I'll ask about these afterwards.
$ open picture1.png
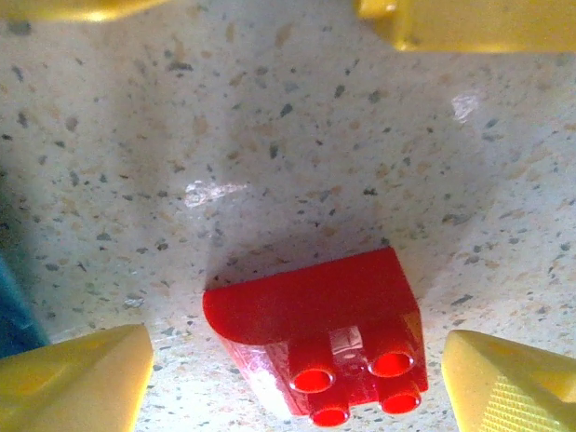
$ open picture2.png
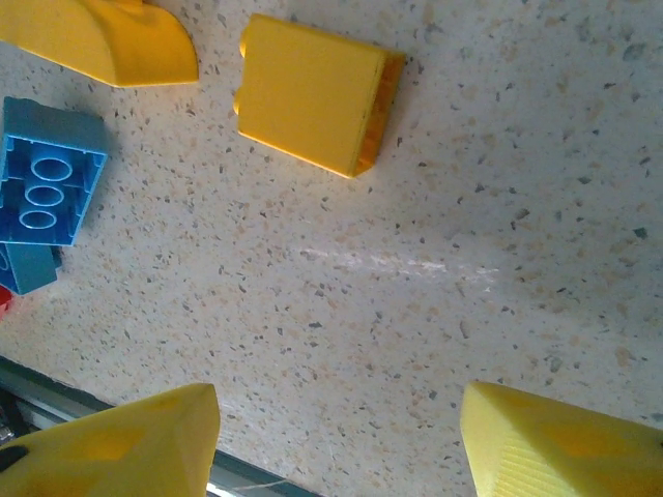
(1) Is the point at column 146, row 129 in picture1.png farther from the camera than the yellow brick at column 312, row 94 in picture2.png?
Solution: No
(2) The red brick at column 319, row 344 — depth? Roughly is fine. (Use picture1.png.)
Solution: 8 centimeters
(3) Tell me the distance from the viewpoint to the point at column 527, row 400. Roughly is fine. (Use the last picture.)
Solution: 8 centimeters
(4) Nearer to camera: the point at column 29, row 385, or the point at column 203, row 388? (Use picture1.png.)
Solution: The point at column 29, row 385
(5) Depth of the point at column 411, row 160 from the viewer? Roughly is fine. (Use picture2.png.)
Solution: 11 centimeters
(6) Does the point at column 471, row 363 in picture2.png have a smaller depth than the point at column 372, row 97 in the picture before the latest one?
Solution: No
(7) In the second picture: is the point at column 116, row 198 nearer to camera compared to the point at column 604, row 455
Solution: No
